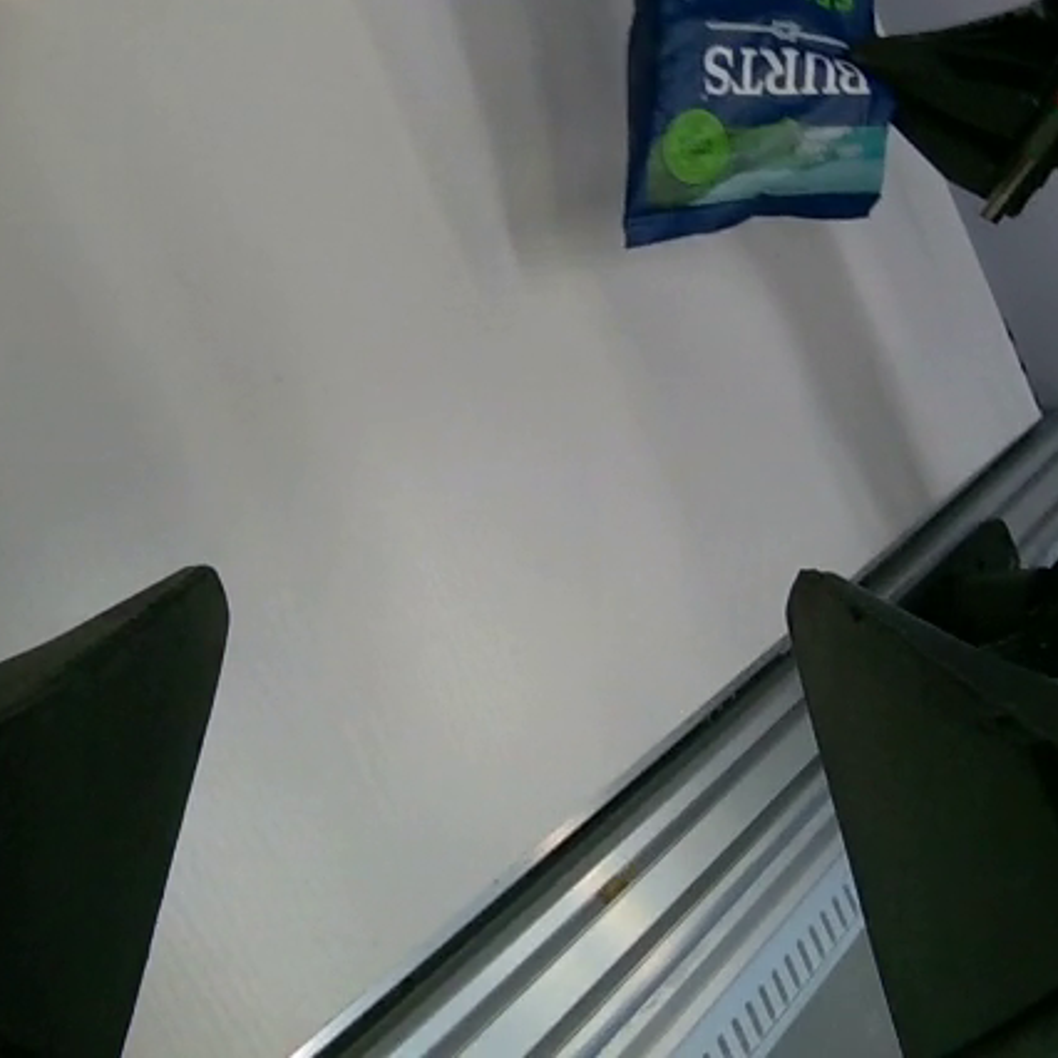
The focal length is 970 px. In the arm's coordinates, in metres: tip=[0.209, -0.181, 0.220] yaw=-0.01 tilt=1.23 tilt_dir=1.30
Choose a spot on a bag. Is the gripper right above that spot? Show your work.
Bag: pixel (756, 115)
Going straight down, the gripper lands at: (130, 671)
Gap right in the picture ≈ 0.193 m
Gap up in the picture ≈ 0.230 m
Picture right, in the arm's axes = (cos(yaw), sin(yaw)) = (cos(-0.01), sin(-0.01)) = (1.000, -0.010)
Picture up, in the arm's axes = (-sin(yaw), cos(yaw)) = (0.010, 1.000)
Move = gap right * picture right + gap up * picture up = 0.193 * (1.000, -0.010) + 0.230 * (0.010, 1.000) = (0.195, 0.228) m
Target = tip + move = (0.209, -0.181) + (0.195, 0.228) = (0.404, 0.047) m
Length of the move = sqrt(0.195^2 + 0.228^2) = 0.300 m
Lined up (within 0.02 m)? 0.300 >= 0.02, so no
